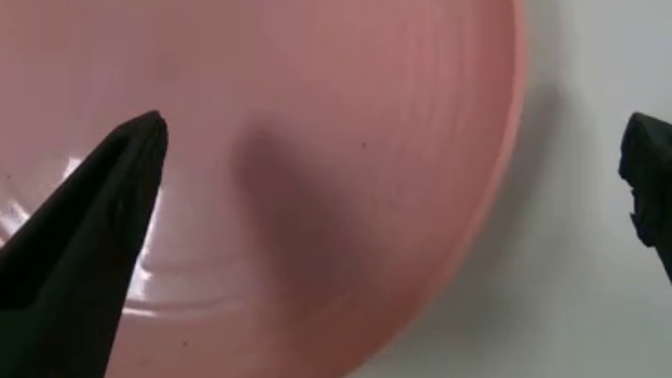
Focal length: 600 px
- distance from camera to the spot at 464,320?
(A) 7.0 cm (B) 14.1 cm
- (B) 14.1 cm
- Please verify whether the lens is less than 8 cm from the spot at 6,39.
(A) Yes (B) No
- (B) No
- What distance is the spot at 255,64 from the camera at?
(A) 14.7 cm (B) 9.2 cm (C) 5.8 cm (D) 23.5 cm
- (A) 14.7 cm
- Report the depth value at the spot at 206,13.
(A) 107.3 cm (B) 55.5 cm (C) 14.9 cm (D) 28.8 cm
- (C) 14.9 cm
